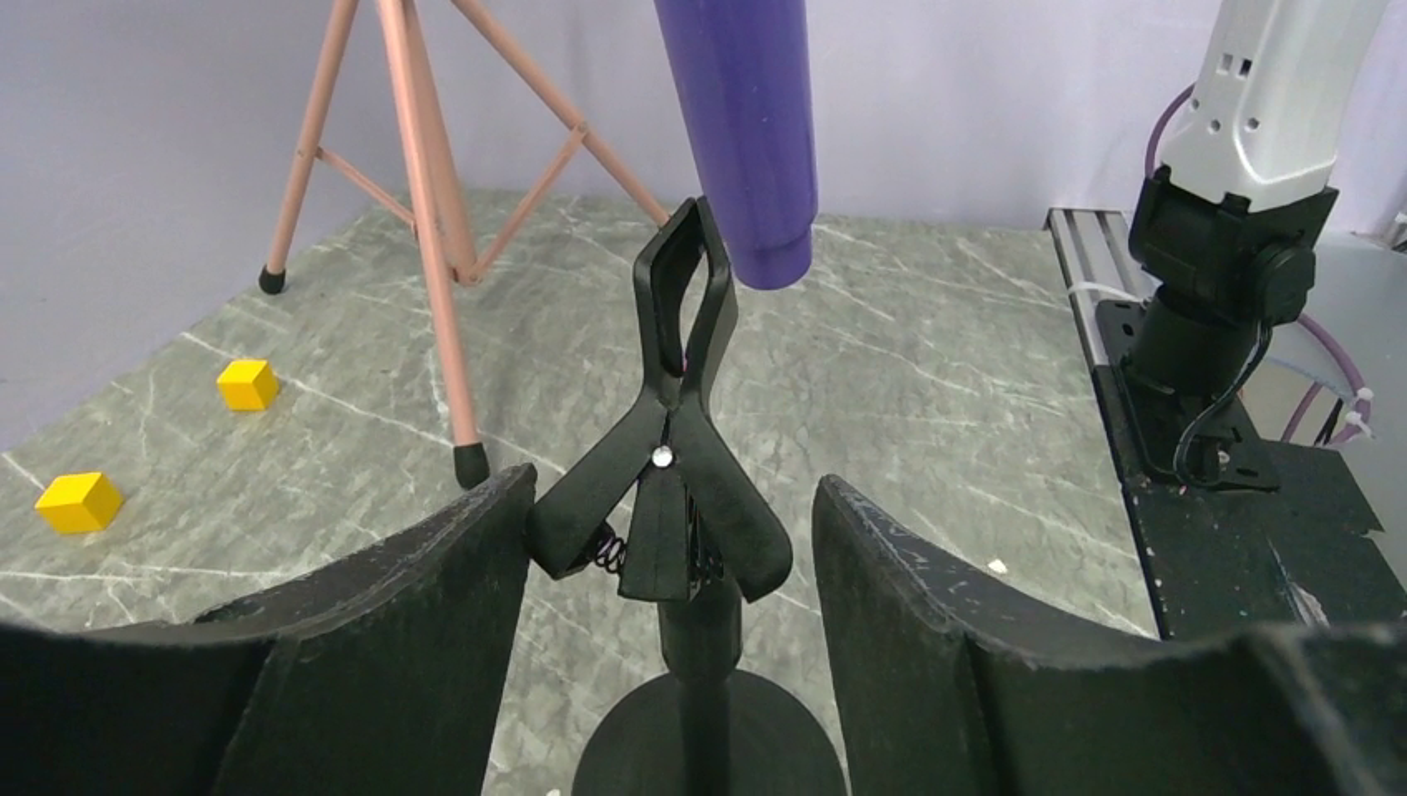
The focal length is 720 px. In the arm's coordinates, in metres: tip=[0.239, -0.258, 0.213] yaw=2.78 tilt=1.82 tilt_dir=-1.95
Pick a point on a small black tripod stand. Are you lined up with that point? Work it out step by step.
Small black tripod stand: pixel (705, 733)
Where the gripper would land if lowered vertically: (672, 486)
Gap right in the image ≈ -0.001 m
Gap up in the image ≈ 0.018 m (measured parallel to the ground, though from here the point appears below the landing spot)
Image right, in the arm's axes = (cos(yaw), sin(yaw)) = (cos(2.78), sin(2.78)) = (-0.935, 0.354)
Image up, in the arm's axes = (-sin(yaw), cos(yaw)) = (-0.354, -0.935)
Move = gap right × image right + gap up × image up = -0.001 × (-0.935, 0.354) + 0.018 × (-0.354, -0.935) = (-0.005, -0.017) m
Target = tip + move = (0.239, -0.258) + (-0.005, -0.017) = (0.234, -0.275) m
Distance to move = √((-0.005)² + (-0.017)²) = 0.018 m
Lined up (within 0.02 m)? 0.018 < 0.02, so yes
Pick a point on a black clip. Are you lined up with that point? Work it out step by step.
Black clip: pixel (701, 506)
Where the gripper would land if lowered vertically: (672, 486)
Gap right in the image ≈ 0.007 m
Gap up in the image ≈ -0.015 m
Image right, in the arm's axes = (cos(yaw), sin(yaw)) = (cos(2.78), sin(2.78)) = (-0.935, 0.354)
Image up, in the arm's axes = (-sin(yaw), cos(yaw)) = (-0.354, -0.935)
Move = gap right × image right + gap up × image up = 0.007 × (-0.935, 0.354) + (-0.015) × (-0.354, -0.935) = (-0.001, 0.017) m
Target = tip + move = (0.239, -0.258) + (-0.001, 0.017) = (0.238, -0.241) m
Distance to move = √((-0.001)² + 0.017²) = 0.017 m
Lined up (within 0.02 m)? 0.017 < 0.02, so yes
